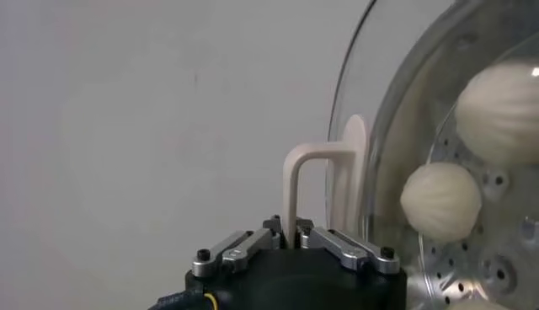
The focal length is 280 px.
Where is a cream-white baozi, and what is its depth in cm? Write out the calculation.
Location: (440, 197)
Edges: (424, 234), (458, 166)
Span in the image = sqrt((458 - 424)^2 + (234 - 166)^2) = 76 px
Real span: about 7.1 cm
Depth = focal length * real span / span in the image = 280 * 7.1 / 76 = 26.2 cm
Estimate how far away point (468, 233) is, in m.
0.25
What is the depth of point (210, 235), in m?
0.47
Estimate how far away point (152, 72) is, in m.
0.43
